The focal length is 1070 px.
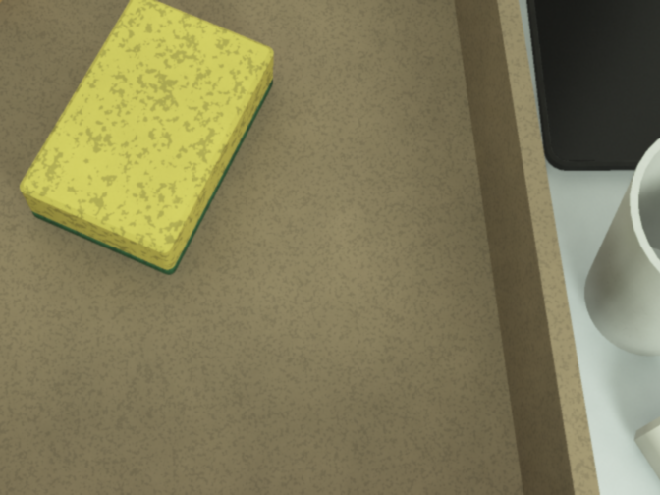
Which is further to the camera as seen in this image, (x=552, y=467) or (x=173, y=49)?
(x=173, y=49)

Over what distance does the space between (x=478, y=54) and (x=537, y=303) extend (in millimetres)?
131

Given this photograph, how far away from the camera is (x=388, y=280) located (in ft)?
1.55

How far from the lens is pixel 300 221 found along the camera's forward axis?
0.48 m

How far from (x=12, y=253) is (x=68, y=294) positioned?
0.03 metres

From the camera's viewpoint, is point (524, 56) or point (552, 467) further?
point (524, 56)

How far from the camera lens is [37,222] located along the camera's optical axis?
18.56 inches

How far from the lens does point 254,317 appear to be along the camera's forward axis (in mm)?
462

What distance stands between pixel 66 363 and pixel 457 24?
24.4cm

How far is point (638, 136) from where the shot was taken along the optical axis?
498mm

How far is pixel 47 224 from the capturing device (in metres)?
0.47

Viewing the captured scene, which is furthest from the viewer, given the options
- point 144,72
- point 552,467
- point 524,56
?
point 144,72

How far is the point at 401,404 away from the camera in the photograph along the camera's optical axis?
0.45 metres

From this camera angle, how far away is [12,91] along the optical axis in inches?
19.43

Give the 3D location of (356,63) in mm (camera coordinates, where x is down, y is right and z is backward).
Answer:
(-88, 12, -509)

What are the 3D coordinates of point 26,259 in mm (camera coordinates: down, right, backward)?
(5, -133, -465)

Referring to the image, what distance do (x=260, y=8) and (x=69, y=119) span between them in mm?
116

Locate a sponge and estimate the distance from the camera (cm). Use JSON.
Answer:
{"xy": [150, 134], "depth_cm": 45.7}
